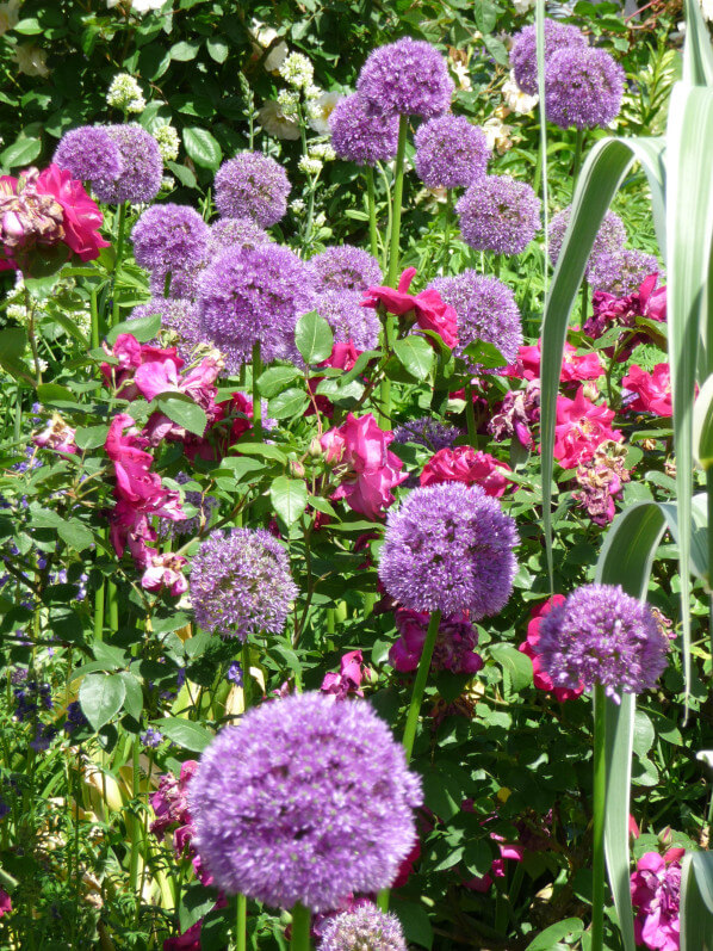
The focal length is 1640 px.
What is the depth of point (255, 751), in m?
0.897
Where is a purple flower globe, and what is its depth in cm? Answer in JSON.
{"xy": [305, 802], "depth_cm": 87.9}
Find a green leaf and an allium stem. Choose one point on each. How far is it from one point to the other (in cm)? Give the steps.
Green leaf: at (101, 698), depth ≈ 119.0 cm
Allium stem: at (420, 683), depth ≈ 116.4 cm
Difference in the image plane ≈ 23.0 cm
Depth difference = 119.0 - 116.4 = 2.6 cm
Straight-line distance = √(difference in the image plane² + depth difference²) = √(23.0² + 2.6²) = 23.1 cm
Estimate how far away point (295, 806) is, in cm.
88.1
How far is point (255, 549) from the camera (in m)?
1.240
